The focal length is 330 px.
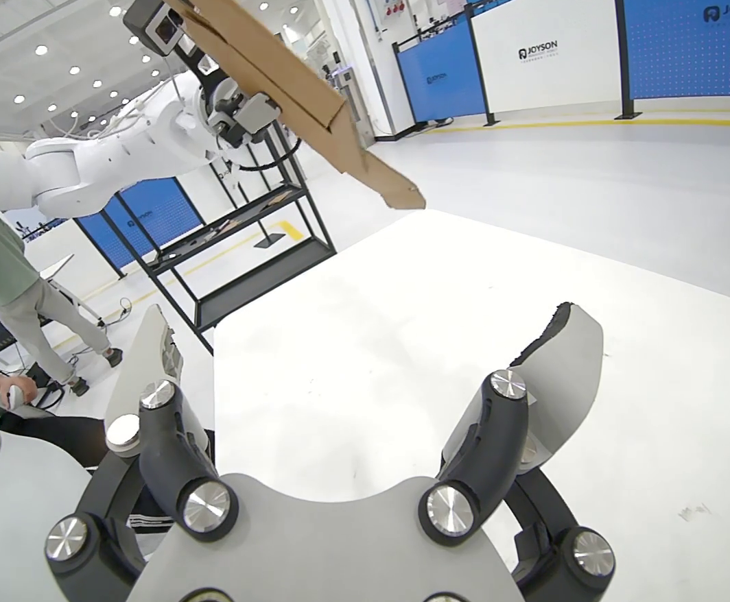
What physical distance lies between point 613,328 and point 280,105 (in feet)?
1.338

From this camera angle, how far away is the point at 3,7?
285.8 centimetres

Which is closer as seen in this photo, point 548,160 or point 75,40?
point 548,160

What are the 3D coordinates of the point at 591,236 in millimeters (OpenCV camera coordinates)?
(1059, -299, 1598)

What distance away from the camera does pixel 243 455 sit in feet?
1.396

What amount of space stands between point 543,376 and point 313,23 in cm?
660.7

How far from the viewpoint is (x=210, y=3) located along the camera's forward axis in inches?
5.57

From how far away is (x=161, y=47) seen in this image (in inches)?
9.83

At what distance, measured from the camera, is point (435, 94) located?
3.830 metres

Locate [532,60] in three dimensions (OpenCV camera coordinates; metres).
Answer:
(1.406, -2.034, 2.720)

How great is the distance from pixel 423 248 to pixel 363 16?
416.5 cm

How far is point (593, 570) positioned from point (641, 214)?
1.993 m

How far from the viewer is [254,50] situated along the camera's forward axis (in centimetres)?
16.8

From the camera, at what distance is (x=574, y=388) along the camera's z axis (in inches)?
3.21

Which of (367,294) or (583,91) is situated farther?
(583,91)

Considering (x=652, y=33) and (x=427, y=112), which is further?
(x=427, y=112)

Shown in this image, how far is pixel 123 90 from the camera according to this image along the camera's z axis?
462.5 centimetres
